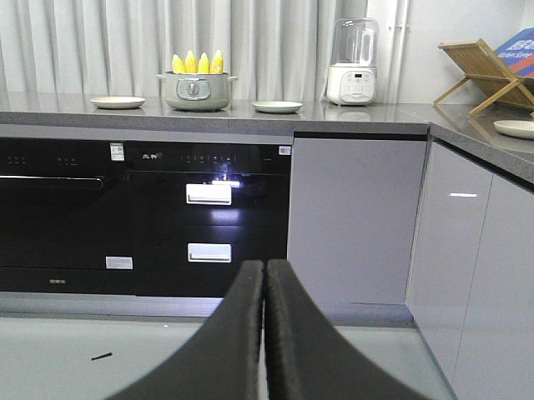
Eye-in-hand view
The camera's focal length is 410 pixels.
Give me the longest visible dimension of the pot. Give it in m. 0.24
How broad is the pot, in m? 0.13
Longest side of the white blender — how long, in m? 0.35
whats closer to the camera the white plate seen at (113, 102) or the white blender white plate
